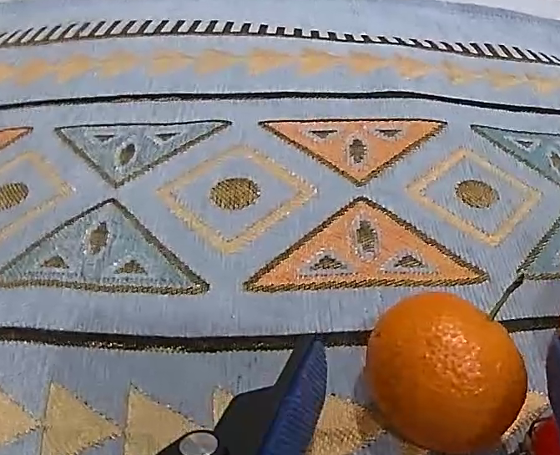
Between pixel (210, 243) and pixel (172, 337), the one that lies farther from the camera is pixel (210, 243).
Along the camera's viewing axis, pixel (542, 50) is 32 centimeters out.
The camera sees pixel (360, 341) at a depth of 16 centimeters.
From the viewpoint of this photo, pixel (319, 365) is 12 centimeters away.
Pixel (55, 98) and pixel (319, 365) sit about 20 centimeters from each other.
